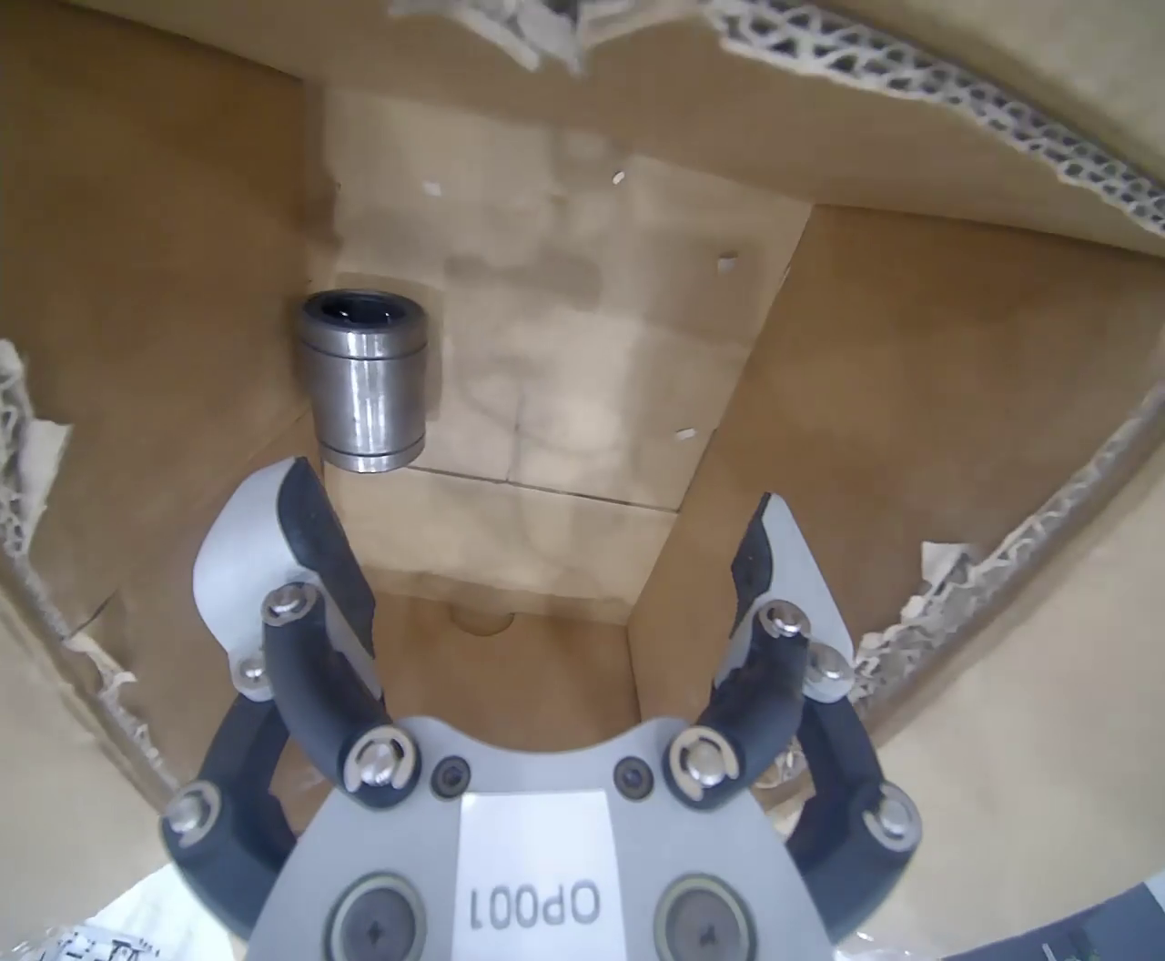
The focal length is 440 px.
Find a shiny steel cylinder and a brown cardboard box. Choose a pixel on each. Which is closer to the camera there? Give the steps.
Shiny steel cylinder: pixel (366, 390), depth: about 17.8 cm
Brown cardboard box: pixel (911, 365), depth: about 12.6 cm
Comparison: 12.6 < 17.8
Answer: brown cardboard box
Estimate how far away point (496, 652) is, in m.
0.30
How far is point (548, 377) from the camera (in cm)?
22.8
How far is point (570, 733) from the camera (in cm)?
26.7
